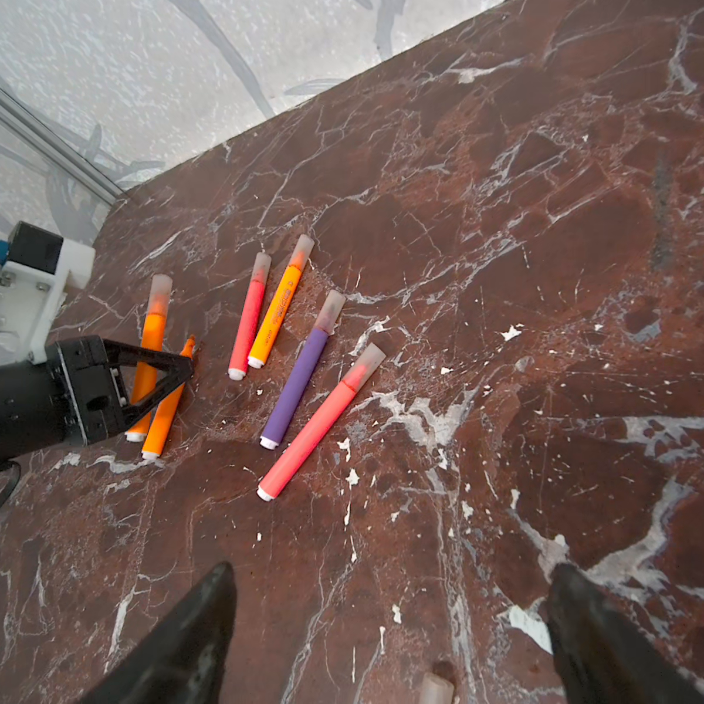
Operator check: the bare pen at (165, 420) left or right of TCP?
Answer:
Left.
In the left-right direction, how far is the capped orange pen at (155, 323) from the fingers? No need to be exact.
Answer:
19 cm left.
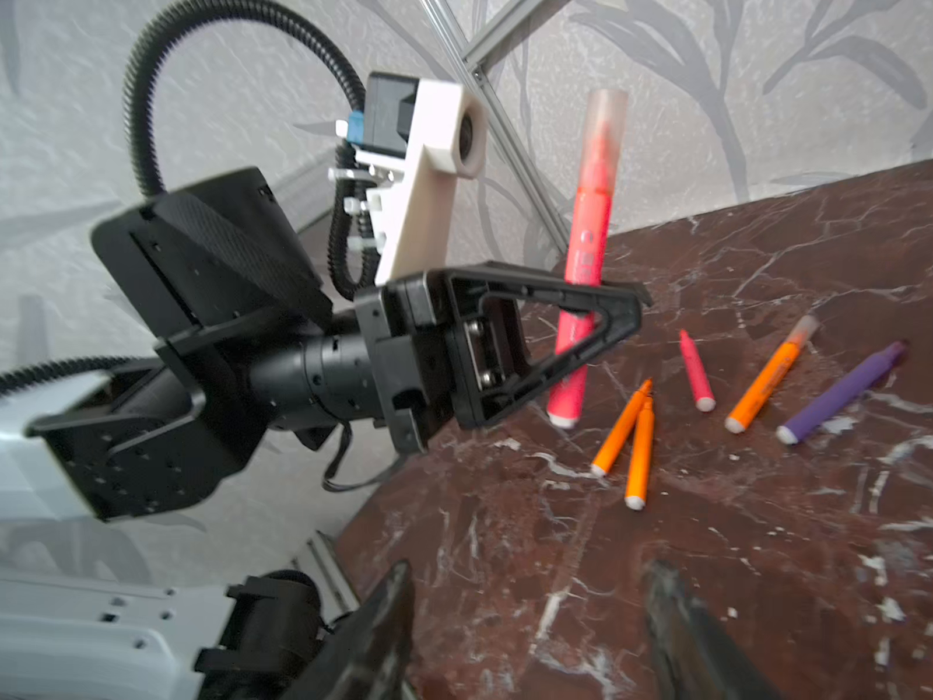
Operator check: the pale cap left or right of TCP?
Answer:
Right.
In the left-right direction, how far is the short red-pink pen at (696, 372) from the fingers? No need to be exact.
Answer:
18 cm right.
